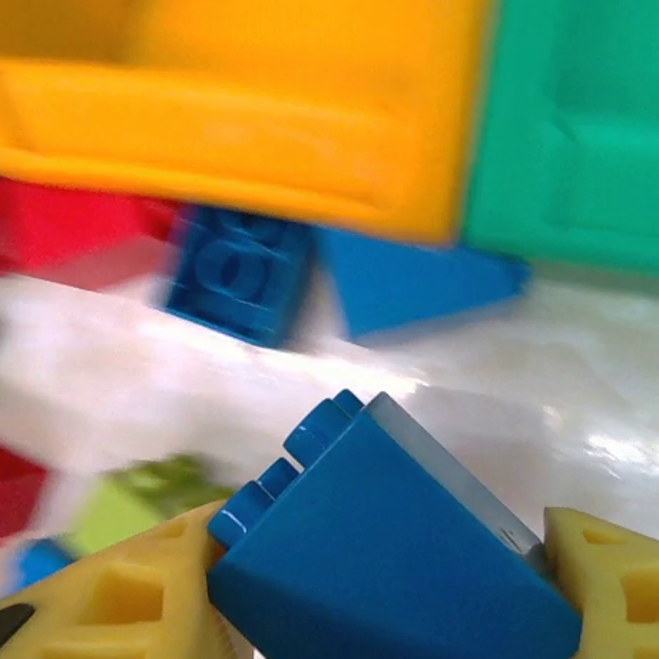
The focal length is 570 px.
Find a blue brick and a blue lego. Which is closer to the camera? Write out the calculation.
Blue brick: pixel (391, 285), depth ≈ 12.4 cm
Blue lego: pixel (242, 271), depth ≈ 14.4 cm
Depths: 12.4 < 14.4
Answer: blue brick
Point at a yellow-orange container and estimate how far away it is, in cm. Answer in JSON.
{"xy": [313, 102], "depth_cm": 10.9}
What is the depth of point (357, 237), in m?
0.13
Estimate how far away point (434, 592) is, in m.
0.07
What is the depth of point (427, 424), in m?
0.15
